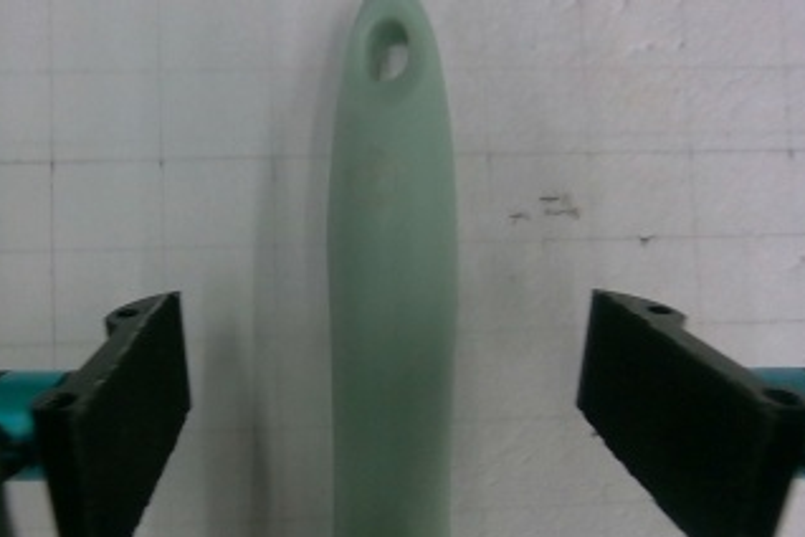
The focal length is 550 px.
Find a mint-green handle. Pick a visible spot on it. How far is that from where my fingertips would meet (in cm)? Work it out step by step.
Where the fingertips would meet: pixel (369, 345), depth ≈ 11.2 cm
Mint-green handle: pixel (391, 224), depth ≈ 9.8 cm
Forward = object depth - fingertip depth = 9.8 - 11.2 = -1.4 cm
Right of the fingertips ≈ 0.3 cm
Down from the fingertips ≈ -2.3 cm
Total distance = sqrt(forward^2 + right^2 + down^2) = sqrt((-1.4)^2 + 0.3^2 + (-2.3)^2) = 2.7 cm
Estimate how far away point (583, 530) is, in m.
0.121
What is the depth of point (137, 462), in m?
0.076
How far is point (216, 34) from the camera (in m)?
0.122
